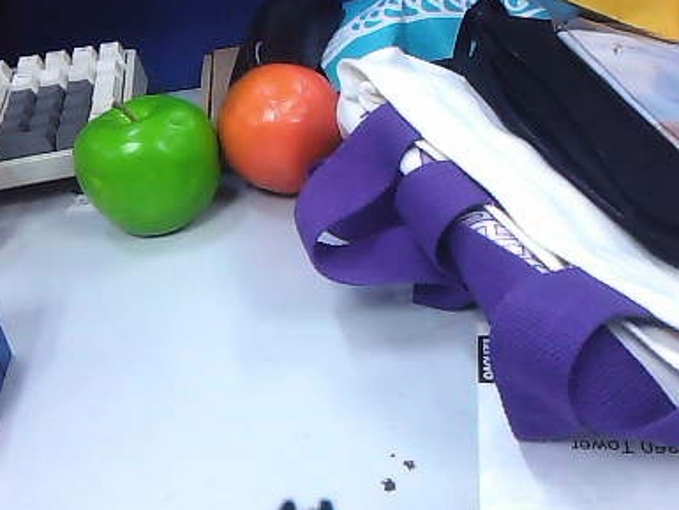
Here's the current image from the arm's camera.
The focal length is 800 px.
Operator: Who's closer to the camera, the spot at pixel (291, 32) or the spot at pixel (487, 417)? Tell me briefly.
Robot: The spot at pixel (487, 417) sits closer.
Operator: Can you tell how far the spot at pixel (383, 470) is from the camera in millimeters? Tell me briefly.
Robot: 302 mm or so.
Operator: Less than 570 mm between the lens and the spot at pixel (600, 367)?
Robot: Yes
Operator: Which is the far one, the spot at pixel (108, 385) or the spot at pixel (537, 228)? Tell me briefly.
Robot: Probably the spot at pixel (108, 385).
Operator: Work out how far the spot at pixel (119, 445) is from the camera's viewpoint. In millimeters, please. Tell me briefly.
Robot: The depth is 334 mm.
Operator: Straight-line distance, the spot at pixel (600, 367) to the spot at pixel (291, 32) in millimeters? Tell me briefly.
Robot: roughly 342 mm
Operator: What's the as-the-crow-flies distance from the spot at pixel (119, 445) to the spot at pixel (383, 470) in millimeters? Tell me briefly.
Robot: About 109 mm.
